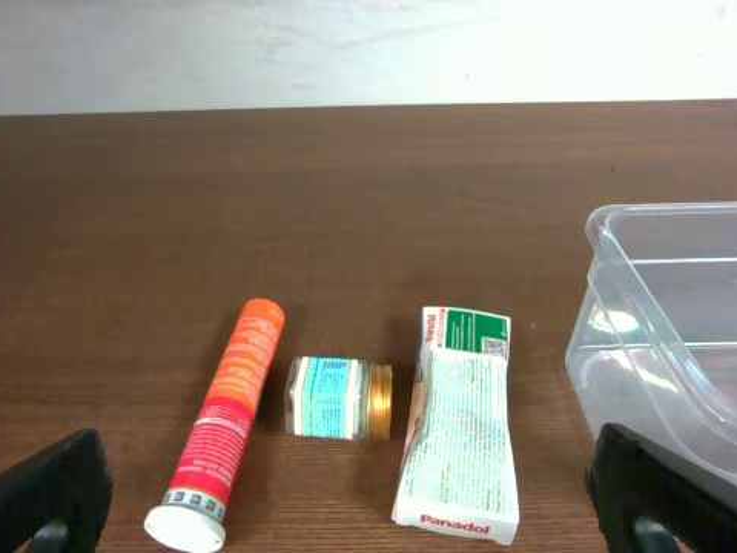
What's the distance between the point at x=204, y=452 and the point at x=95, y=335 (centimeters)? Reply in plain English. -> ~14.6 cm
Depth-wise, which is further back, the point at x=95, y=335 or the point at x=228, y=421? Reply in plain English. -> The point at x=95, y=335, I'd say.
Work out whether the point at x=138, y=76 or the point at x=728, y=472 is the more distant one. Reply in plain English. -> The point at x=138, y=76, it's more distant.
Range to the point at x=719, y=231 (centimeters)? Reply in plain English. -> The camera is 25.4 cm from the point at x=719, y=231.
Quick one: depth of the point at x=352, y=473 (centimeters)? Reply in plain English. -> Estimated at 25.0 cm.
Between the point at x=138, y=76 and the point at x=728, y=472, how far is it (centimeters)? Reply in plain English. -> Approximately 62.4 cm.
Distance between the point at x=352, y=473 and the point at x=719, y=231 please
Give it in centimeters. Reply in plain English. -> ~22.2 cm
